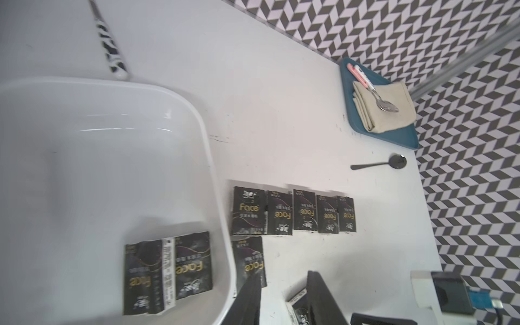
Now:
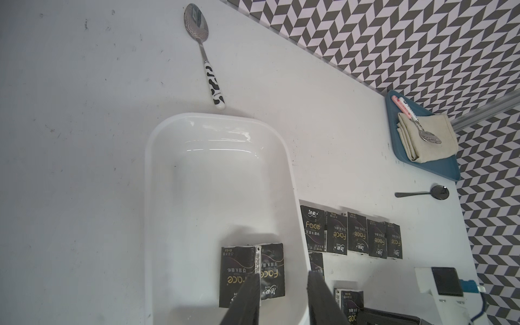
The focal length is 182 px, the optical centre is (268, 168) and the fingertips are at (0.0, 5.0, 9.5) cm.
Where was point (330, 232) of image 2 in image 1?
[271, 212]
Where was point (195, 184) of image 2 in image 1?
[86, 172]
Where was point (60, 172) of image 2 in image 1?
out of view
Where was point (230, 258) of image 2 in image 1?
[132, 256]
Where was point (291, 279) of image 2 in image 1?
[219, 269]
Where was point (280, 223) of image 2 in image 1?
[205, 209]
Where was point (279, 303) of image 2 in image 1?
[206, 300]
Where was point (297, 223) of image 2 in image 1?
[216, 209]
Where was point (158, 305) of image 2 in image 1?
out of view
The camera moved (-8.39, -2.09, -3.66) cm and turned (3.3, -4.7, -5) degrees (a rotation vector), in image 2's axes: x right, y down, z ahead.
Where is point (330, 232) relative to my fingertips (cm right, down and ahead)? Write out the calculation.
Same point in image 1: (271, 212)
Lens distortion: small
Corrected for the turn = (271, 212) rotated by (-3.3, 4.7, 5) degrees = (282, 224)
Shift in x = 282 - 330 = -48 px
Pixels from centre = 282 - 268 = 14 px
Depth = (focal length × move right - pixels from centre × move ahead) / shift = (182 × (-8.39) - 14 × (-3.66)) / (-48) = (-1526.98 - (-51.24)) / (-48) = -1475.74 / (-48) = 30.7 cm
Right of the camera ≈ 10.4 cm
Down from the camera ≈ 10.1 cm
From the fingertips = (right, down, depth) - fingertips = (10.4, 10.1, 30.7) - (0.0, 5.0, 9.5) = (10.4, 5.1, 21.2) cm
Is that point where the fingertips would close? no
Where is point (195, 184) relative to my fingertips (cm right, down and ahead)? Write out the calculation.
Same point in image 1: (86, 172)
Lens distortion: small
Corrected for the turn = (86, 172) rotated by (-3.3, 4.7, 5) degrees = (113, 168)
Shift in x = 113 - 195 = -82 px
Pixels from centre = 113 - 268 = -155 px
Depth = (focal length × move right - pixels from centre × move ahead) / shift = (182 × (-8.39) - (-155) × (-3.66)) / (-82) = (-1526.98 - 567.3) / (-82) = -2094.28 / (-82) = 25.5 cm
Right of the camera ≈ -10.2 cm
Down from the camera ≈ 2.1 cm
From the fingertips = (right, down, depth) - fingertips = (-10.2, 2.1, 25.5) - (0.0, 5.0, 9.5) = (-10.2, -2.9, 16.0) cm
Is that point where the fingertips would close? no
